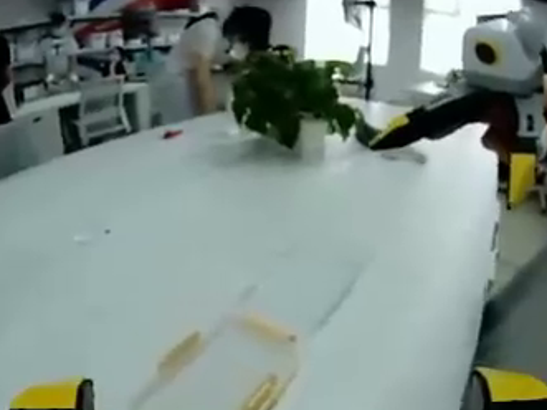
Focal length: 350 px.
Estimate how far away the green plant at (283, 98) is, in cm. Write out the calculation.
Physical span ≈ 27.7 cm
Edges: (232, 107), (336, 89)
Span in the image = √((336 − 232)² + (107 − 89)²) = 106 px
Distance from the camera = focal length × physical span ÷ span in the image = 350 × 27.7 ÷ 106 = 91.5 cm
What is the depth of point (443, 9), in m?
4.56
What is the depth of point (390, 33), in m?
5.11
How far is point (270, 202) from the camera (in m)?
0.70
